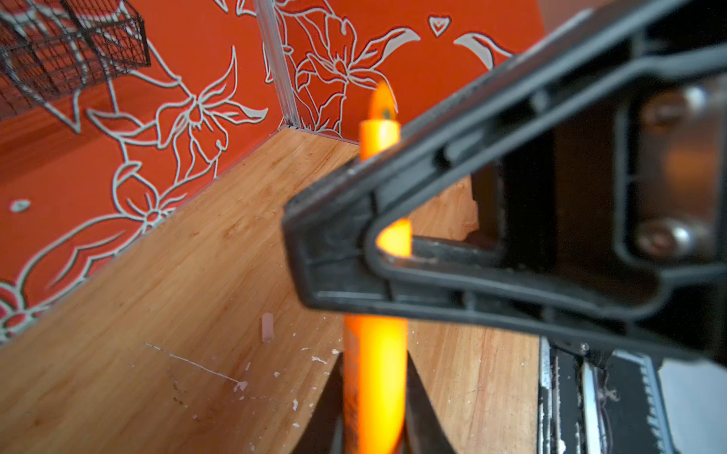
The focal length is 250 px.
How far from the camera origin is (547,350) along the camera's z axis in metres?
0.35

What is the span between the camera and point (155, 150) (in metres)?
0.52

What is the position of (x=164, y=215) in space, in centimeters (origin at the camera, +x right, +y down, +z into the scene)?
(-45.7, -0.7, 56.7)

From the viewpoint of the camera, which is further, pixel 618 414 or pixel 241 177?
pixel 241 177

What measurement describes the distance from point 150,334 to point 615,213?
20.78 inches

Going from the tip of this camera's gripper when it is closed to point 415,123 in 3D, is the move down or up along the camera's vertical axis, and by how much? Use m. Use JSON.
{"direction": "up", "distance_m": 0.072}

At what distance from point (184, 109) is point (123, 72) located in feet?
0.58

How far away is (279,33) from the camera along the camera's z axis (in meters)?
0.68

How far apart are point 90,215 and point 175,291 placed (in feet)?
0.70

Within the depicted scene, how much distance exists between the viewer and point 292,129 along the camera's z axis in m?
0.76

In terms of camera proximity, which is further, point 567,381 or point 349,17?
point 349,17

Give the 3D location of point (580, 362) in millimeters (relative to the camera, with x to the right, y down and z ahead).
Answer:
(279, 179, 337)

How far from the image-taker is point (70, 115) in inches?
15.88

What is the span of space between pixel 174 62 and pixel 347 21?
0.38 m

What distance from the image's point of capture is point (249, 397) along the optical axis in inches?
12.78

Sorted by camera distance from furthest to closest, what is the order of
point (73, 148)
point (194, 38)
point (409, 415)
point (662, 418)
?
1. point (194, 38)
2. point (73, 148)
3. point (662, 418)
4. point (409, 415)

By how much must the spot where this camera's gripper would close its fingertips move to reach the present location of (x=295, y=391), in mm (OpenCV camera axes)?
(-95, 157, 233)

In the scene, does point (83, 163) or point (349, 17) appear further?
point (349, 17)

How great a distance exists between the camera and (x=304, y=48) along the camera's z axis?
0.68 metres

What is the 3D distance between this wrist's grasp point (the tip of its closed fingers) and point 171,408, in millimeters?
377

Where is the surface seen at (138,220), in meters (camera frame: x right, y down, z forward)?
(-0.478, 0.005, 0.524)

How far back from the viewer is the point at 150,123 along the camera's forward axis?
0.50 m

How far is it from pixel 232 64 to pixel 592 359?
864 mm

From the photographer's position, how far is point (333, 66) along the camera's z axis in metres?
0.67

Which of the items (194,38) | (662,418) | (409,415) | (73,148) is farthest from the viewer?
(194,38)

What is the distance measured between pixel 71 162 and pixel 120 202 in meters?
0.09

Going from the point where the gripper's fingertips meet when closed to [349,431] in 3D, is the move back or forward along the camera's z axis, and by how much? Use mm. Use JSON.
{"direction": "back", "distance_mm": 27}
